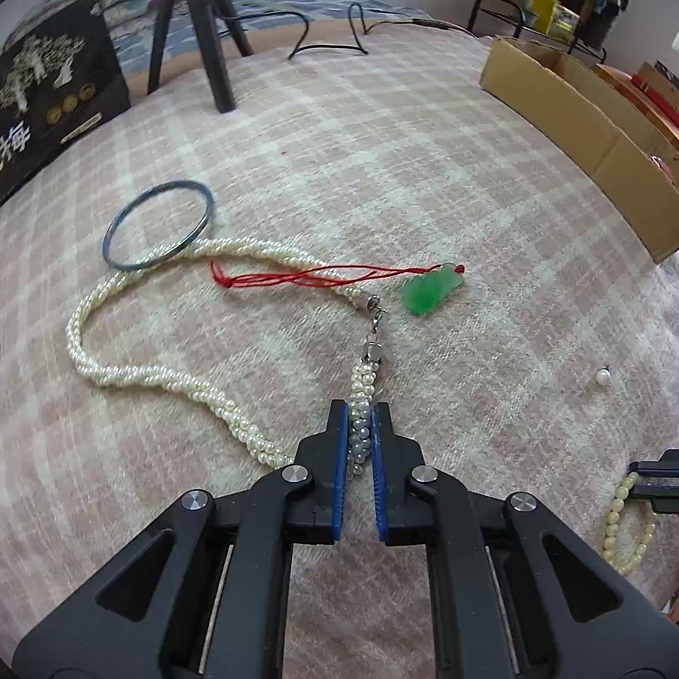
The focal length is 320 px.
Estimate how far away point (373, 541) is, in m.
0.103
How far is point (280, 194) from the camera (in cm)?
15.9
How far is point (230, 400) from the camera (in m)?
0.118
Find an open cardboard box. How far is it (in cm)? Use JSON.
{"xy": [590, 125], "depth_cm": 17.1}
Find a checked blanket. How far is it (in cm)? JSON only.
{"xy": [408, 156], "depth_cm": 18.0}
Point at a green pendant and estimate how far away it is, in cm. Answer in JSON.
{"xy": [432, 292], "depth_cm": 14.1}
